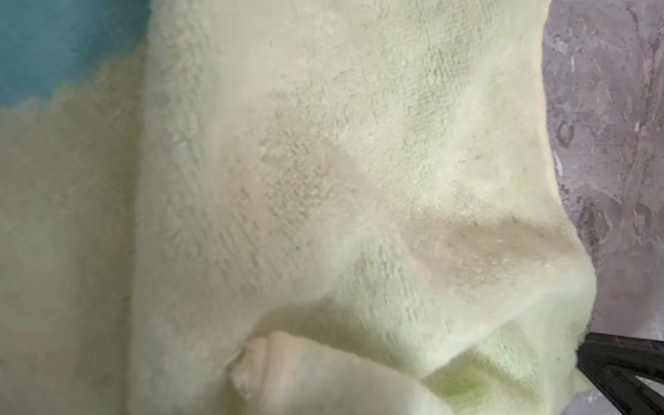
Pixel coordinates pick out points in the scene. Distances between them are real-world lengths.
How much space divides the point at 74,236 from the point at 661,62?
0.983 feet

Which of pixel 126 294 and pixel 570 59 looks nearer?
pixel 126 294

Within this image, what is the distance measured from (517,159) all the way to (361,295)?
3.35 inches

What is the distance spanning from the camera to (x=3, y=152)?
0.296 feet

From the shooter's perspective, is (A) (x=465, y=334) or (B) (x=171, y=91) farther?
(A) (x=465, y=334)

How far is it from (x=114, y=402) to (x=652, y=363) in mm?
221

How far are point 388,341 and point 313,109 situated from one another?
0.063 metres

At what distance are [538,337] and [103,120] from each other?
7.09 inches

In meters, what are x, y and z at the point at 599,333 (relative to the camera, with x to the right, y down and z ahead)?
(0.136, 0.060, 0.232)

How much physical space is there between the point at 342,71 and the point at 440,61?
0.117 feet

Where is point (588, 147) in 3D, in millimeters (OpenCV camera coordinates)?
(124, -27, 220)

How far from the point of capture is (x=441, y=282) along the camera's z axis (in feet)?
0.460

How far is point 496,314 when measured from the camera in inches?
6.10

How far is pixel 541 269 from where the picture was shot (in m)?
0.173

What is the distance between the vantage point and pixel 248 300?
10.6 cm

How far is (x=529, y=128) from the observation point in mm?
172

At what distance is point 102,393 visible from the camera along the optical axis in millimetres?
104

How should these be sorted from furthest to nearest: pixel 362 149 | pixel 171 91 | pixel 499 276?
pixel 499 276 > pixel 362 149 > pixel 171 91

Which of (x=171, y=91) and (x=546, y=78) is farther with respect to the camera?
(x=546, y=78)

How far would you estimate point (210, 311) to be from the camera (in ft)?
0.333

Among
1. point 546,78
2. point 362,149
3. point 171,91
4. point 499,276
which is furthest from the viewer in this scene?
point 546,78

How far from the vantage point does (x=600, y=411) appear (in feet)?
0.870

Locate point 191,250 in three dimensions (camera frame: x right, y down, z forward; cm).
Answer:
(-2.9, 0.8, 9.8)
